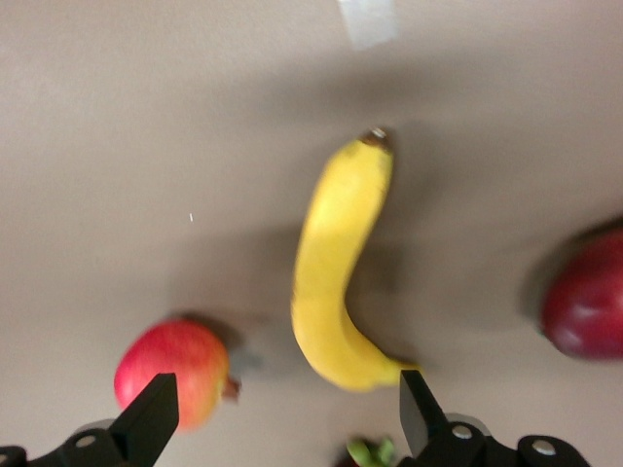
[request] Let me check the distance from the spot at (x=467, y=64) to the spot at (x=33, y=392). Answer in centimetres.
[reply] Just about 47.5 cm.
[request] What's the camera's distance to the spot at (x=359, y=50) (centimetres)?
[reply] 18.9 cm, roughly.
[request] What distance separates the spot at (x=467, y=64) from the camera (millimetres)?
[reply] The spot at (x=467, y=64) sits about 185 mm away.
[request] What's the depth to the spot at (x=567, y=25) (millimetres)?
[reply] Depth: 172 mm.
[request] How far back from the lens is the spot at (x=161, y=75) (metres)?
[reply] Its depth is about 0.209 m.
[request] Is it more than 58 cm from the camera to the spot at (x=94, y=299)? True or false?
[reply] False.
